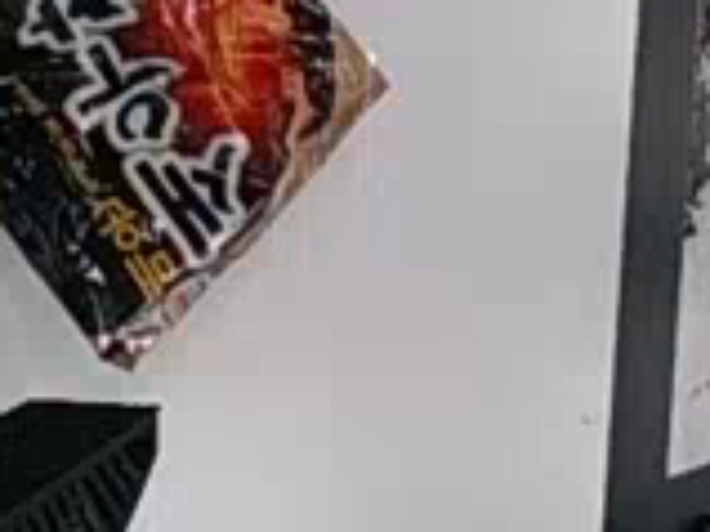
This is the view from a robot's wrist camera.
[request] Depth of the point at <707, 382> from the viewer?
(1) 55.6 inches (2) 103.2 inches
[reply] 2
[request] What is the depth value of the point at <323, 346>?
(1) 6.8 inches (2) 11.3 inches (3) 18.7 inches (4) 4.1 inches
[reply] 3
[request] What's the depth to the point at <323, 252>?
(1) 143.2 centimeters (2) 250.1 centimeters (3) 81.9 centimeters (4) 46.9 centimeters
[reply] 4
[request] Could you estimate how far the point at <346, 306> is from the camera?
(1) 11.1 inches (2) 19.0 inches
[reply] 2
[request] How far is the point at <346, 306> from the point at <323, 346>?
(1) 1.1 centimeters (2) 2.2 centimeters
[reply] 2
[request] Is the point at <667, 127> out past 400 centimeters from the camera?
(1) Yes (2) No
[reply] 2
